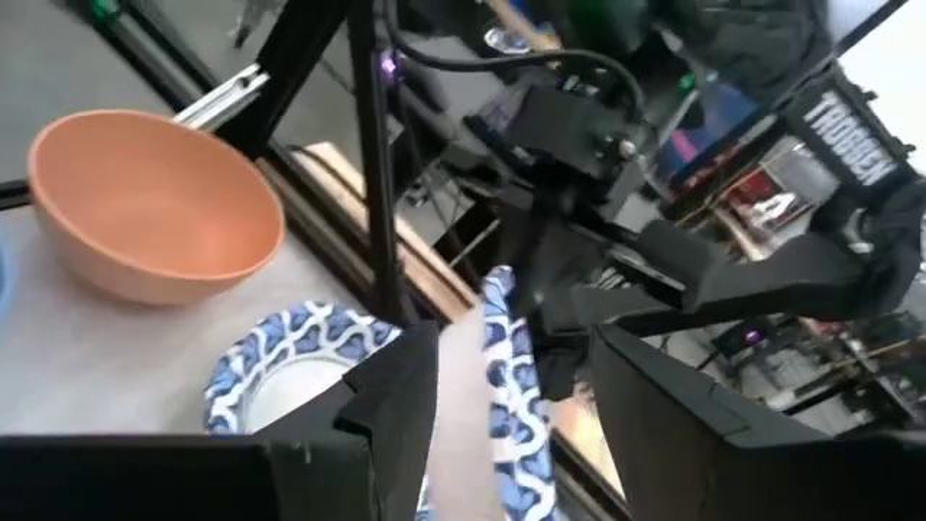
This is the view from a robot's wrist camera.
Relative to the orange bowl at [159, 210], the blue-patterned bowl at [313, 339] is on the right in the image.
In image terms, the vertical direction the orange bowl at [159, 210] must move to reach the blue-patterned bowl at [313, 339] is down.
